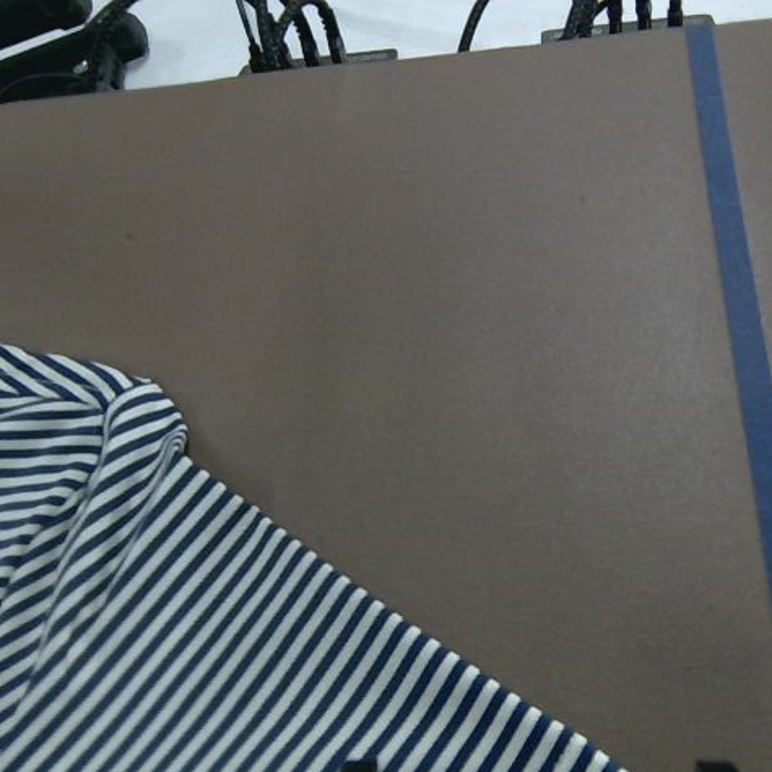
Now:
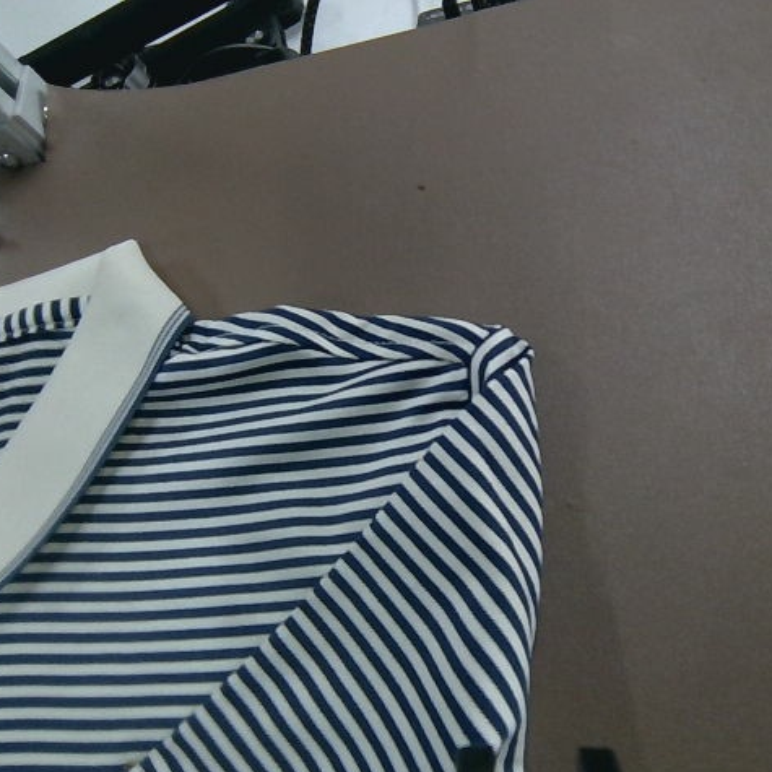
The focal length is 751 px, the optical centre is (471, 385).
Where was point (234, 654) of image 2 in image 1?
out of view
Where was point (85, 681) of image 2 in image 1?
out of view
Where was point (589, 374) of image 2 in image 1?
[223, 433]
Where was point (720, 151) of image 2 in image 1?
[396, 237]
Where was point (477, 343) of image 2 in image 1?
[117, 393]
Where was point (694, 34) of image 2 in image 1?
[405, 125]
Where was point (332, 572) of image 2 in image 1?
out of view
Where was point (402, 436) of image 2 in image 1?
[35, 473]
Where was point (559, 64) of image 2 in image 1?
[283, 136]
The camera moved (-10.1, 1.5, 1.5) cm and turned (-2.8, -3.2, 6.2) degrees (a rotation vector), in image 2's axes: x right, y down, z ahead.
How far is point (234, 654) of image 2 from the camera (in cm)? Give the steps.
In image 1: out of view, so can't triangulate
Depth by eye ≈ 22.0 cm
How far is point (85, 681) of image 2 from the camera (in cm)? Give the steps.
In image 1: out of view, so can't triangulate
Depth by eye ≈ 22.7 cm
